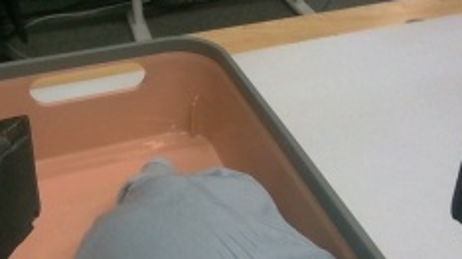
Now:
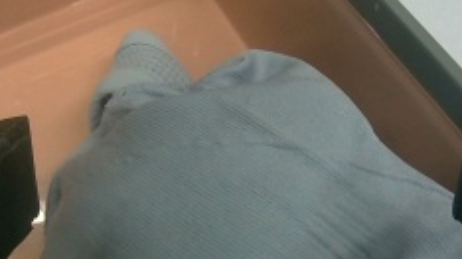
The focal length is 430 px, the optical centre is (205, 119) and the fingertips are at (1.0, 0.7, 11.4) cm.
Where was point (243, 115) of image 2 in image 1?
[201, 186]
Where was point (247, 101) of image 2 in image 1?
[205, 180]
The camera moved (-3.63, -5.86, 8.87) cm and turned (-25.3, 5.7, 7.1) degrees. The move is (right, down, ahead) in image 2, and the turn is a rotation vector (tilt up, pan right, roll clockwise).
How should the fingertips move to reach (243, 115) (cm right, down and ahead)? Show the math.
In image 1: (201, 186)
Lens distortion: small
Corrected for the turn = (201, 186) rotated by (25.3, -5.7, -7.1) degrees = (153, -5)
Shift in y = -5 - 115 = -120 px
Pixels from centre = -5 - 119 = -124 px
Depth = (focal length × move down - pixels from centre × move ahead) / shift = (430 × (-5.86) - (-124) × 8.87) / (-120) = (-2519.8 - (-1099.88)) / (-120) = -1419.92 / (-120) = 11.8 cm
Right of the camera = (x - centre x) × depth / focal length = (243 - 205) × 11.8 / 430 = 1.0 cm
Down from the camera = (y - centre y) × depth / focal length = (115 - 119) × 11.8 / 430 = -0.1 cm
From the fingertips = (right, down, depth) - fingertips = (1.0, -0.1, 11.8) - (1.0, 0.7, 11.4) = (0.0, -0.8, 0.4) cm
Between the fingers? maybe
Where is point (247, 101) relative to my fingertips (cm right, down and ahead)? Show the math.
In image 1: (205, 180)
Lens distortion: small
Corrected for the turn = (205, 180) rotated by (25.3, -5.7, -7.1) degrees = (156, -12)
Shift in y = -12 - 101 = -113 px
Pixels from centre = -12 - 119 = -131 px
Depth = (focal length × move down - pixels from centre × move ahead) / shift = (430 × (-5.86) - (-131) × 8.87) / (-113) = (-2519.8 - (-1161.97)) / (-113) = -1357.83 / (-113) = 12.0 cm
Right of the camera = (x - centre x) × depth / focal length = (247 - 205) × 12.0 / 430 = 1.2 cm
Down from the camera = (y - centre y) × depth / focal length = (101 - 119) × 12.0 / 430 = -0.5 cm
From the fingertips = (right, down, depth) - fingertips = (1.2, -0.5, 12.0) - (1.0, 0.7, 11.4) = (0.2, -1.2, 0.6) cm
Between the fingers? maybe
